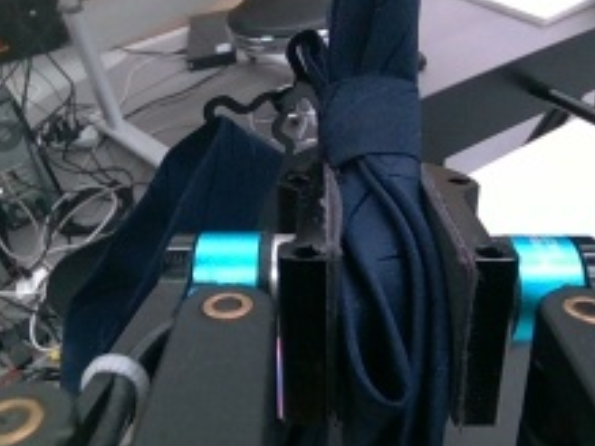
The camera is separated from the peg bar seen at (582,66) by 8 inches.
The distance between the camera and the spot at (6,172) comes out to 58 inches.
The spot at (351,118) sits 4 inches from the camera.
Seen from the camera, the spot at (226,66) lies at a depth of 85 inches.
